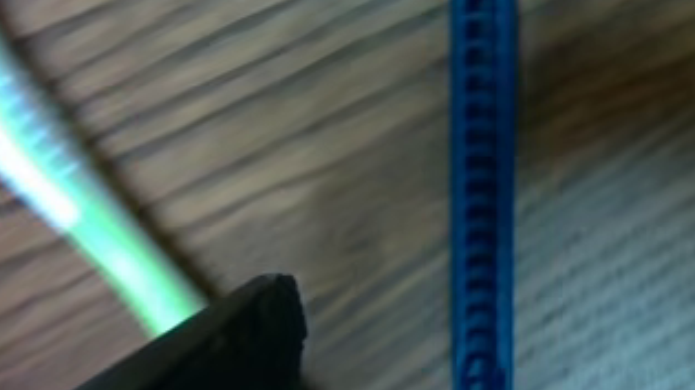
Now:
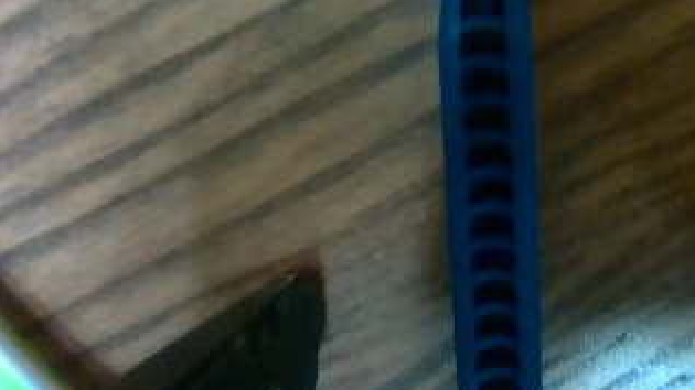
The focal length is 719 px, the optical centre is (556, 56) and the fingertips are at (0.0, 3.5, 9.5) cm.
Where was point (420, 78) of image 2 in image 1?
[436, 32]
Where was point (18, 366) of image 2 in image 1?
[128, 238]
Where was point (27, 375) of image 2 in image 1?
[135, 243]
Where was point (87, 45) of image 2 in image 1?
[198, 0]
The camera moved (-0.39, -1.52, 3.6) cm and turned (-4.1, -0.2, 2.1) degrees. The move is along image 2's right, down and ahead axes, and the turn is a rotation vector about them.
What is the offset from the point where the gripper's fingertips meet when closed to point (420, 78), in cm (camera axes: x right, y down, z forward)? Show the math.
Same point in image 1: (436, 32)
Lens distortion: small
Corrected for the turn = (436, 32) rotated by (4.1, 0.2, -2.1) degrees = (436, -15)
Disparity in y = -15 − 78 = -93 px
Pixels from centre = -15 − 56 = -71 px
Depth = (focal length × move down − pixels from centre × move ahead) ÷ disparity = (719 × (-1.52) − (-71) × 3.6) ÷ (-93) = (-1092.88 − (-255.6)) ÷ (-93) = -837.28 ÷ (-93) = 9.0 cm
Right of the camera = (x − centre x) × depth ÷ focal length = (420 − 556) × 9.0 ÷ 719 = -1.7 cm
Down from the camera = (y − centre y) × depth ÷ focal length = (78 − 56) × 9.0 ÷ 719 = 0.3 cm
From the fingertips = (right, down, depth) − fingertips = (-1.7, 0.3, 9.0) − (0.0, 3.5, 9.5) = (-1.7, -3.2, -0.5) cm
Between the fingers? no
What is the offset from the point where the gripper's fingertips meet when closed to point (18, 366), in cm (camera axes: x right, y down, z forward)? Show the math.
Same point in image 1: (128, 238)
Lens distortion: small
Corrected for the turn = (128, 238) rotated by (4.1, 0.2, -2.1) degrees = (144, 199)
Disparity in y = 199 − 366 = -167 px
Pixels from centre = 199 − 56 = 143 px
Depth = (focal length × move down − pixels from centre × move ahead) ÷ disparity = (719 × (-1.52) − 143 × 3.6) ÷ (-167) = (-1092.88 − 514.8) ÷ (-167) = -1607.68 ÷ (-167) = 9.6 cm
Right of the camera = (x − centre x) × depth ÷ focal length = (18 − 556) × 9.6 ÷ 719 = -7.2 cm
Down from the camera = (y − centre y) × depth ÷ focal length = (366 − 56) × 9.6 ÷ 719 = 4.1 cm
From the fingertips = (right, down, depth) − fingertips = (-7.2, 4.1, 9.6) − (0.0, 3.5, 9.5) = (-7.2, 0.6, 0.1) cm
Between the fingers? no
